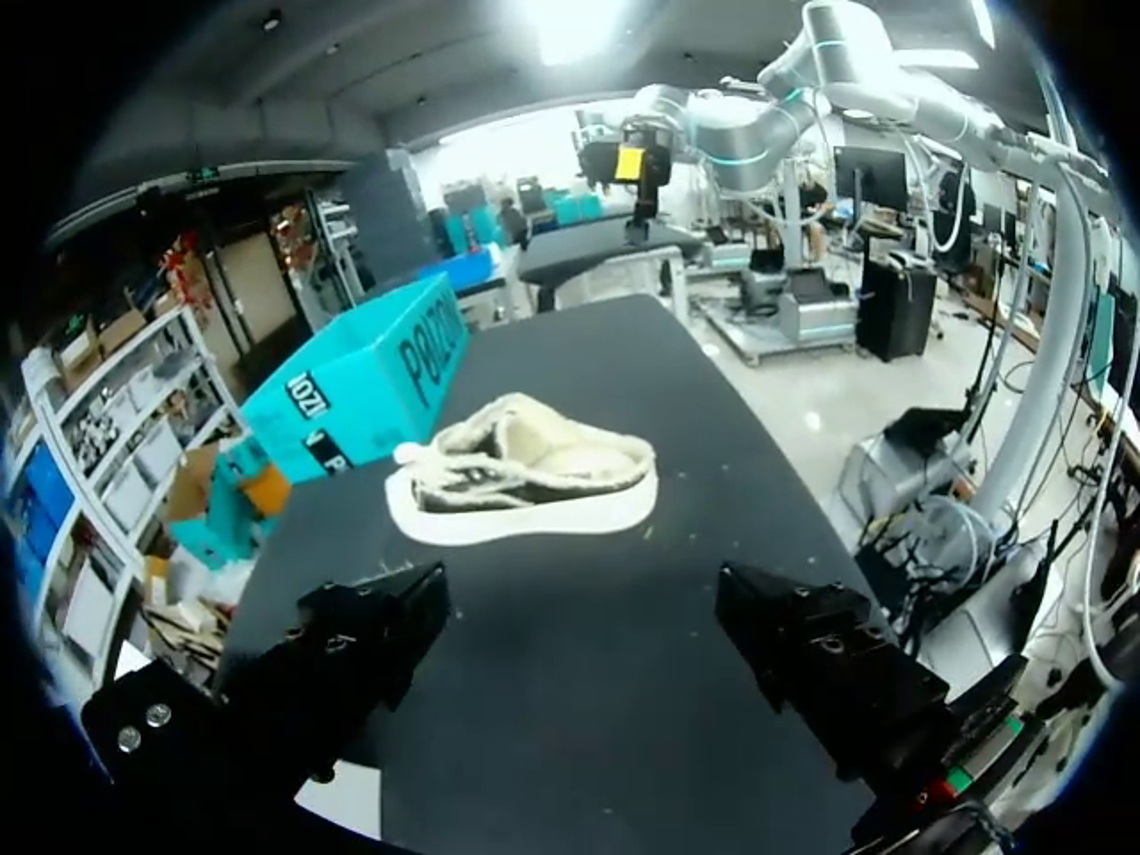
Does the sneaker lie farther from the camera than the shoebox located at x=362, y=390, or closer to it? closer
Considering the gripper fingers open to 5 cm, is the sneaker too wide to fit between them? (yes/no) yes
